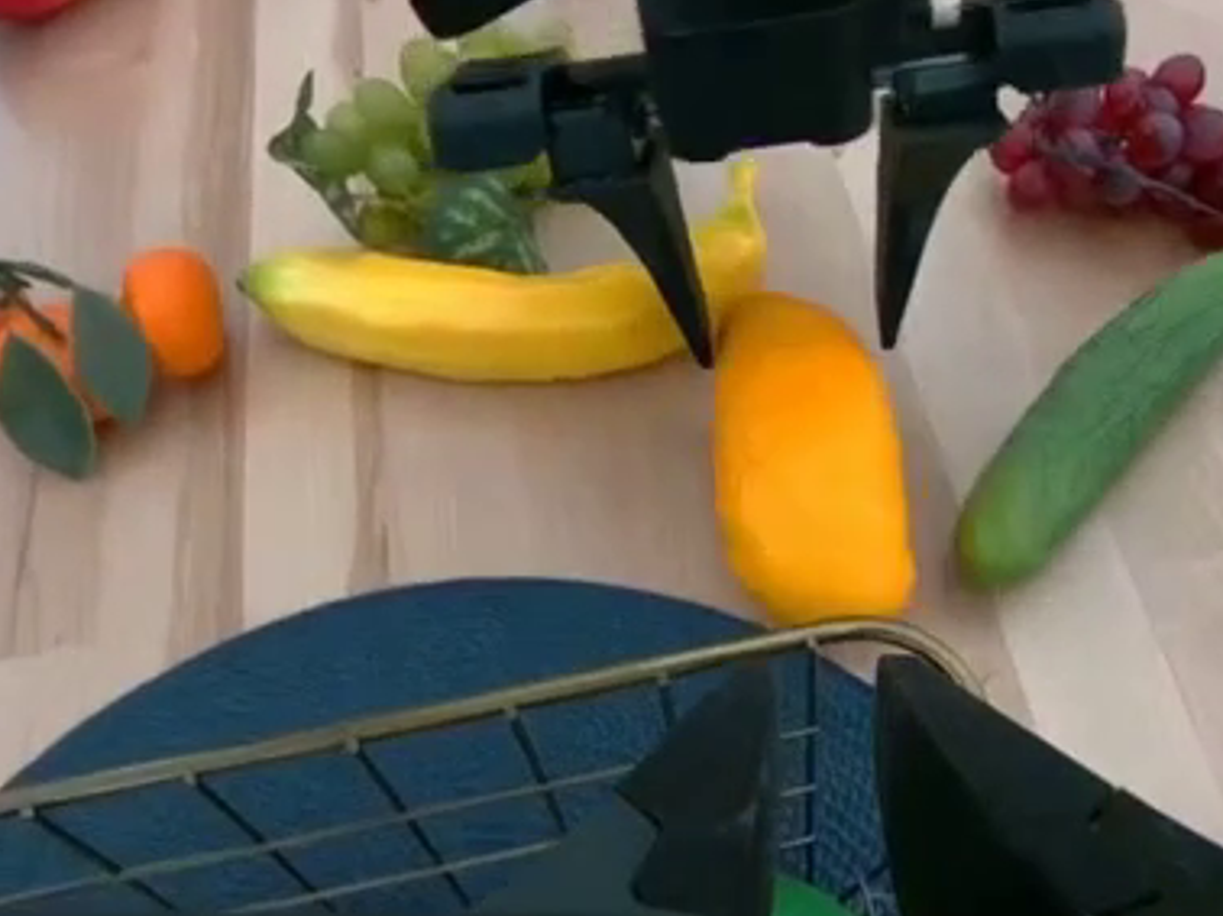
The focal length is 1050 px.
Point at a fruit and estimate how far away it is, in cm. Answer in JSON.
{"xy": [1098, 412], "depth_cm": 32.1}
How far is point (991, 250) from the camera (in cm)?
39.7
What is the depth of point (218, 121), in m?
0.437
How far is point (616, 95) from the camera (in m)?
0.282
